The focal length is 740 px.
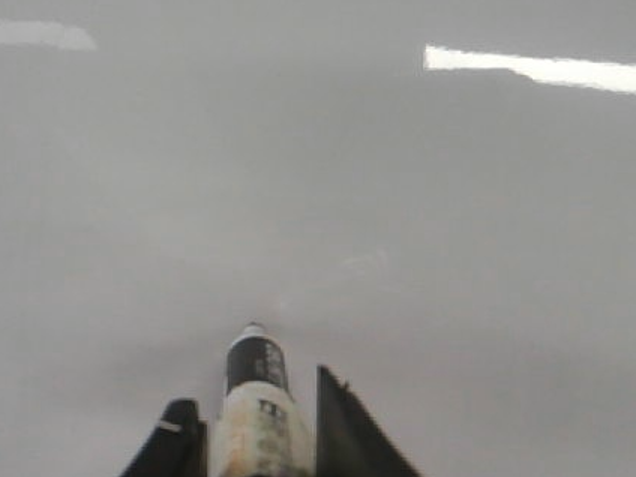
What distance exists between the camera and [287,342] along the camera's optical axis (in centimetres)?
21.3

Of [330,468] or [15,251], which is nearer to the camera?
[330,468]

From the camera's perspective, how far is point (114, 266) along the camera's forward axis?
0.216 m

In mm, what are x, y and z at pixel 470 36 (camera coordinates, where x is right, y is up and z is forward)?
(38, 51, 193)

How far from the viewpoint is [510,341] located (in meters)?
0.203

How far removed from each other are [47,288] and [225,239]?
0.194 feet

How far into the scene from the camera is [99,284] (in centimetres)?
21.8

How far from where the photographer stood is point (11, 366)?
22.7 cm

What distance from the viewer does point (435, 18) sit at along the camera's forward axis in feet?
0.637

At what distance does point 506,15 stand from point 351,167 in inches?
2.09

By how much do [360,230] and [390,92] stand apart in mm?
38

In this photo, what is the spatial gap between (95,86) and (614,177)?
141 mm

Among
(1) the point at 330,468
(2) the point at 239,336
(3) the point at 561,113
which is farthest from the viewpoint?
(2) the point at 239,336

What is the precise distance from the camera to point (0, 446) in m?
0.231

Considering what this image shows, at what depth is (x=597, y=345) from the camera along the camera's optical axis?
19.9 centimetres

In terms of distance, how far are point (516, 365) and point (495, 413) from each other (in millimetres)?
15

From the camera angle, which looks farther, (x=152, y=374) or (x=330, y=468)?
(x=152, y=374)

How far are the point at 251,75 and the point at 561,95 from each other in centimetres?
8.0

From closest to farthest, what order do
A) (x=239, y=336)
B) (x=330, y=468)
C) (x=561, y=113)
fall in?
1. (x=330, y=468)
2. (x=561, y=113)
3. (x=239, y=336)

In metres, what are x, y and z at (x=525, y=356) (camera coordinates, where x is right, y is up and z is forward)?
(0.055, -0.031, 0.202)

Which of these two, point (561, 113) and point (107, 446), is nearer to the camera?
point (561, 113)

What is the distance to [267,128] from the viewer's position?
0.672 feet

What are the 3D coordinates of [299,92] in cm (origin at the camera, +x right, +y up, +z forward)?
(-0.5, 4.0, 20.2)
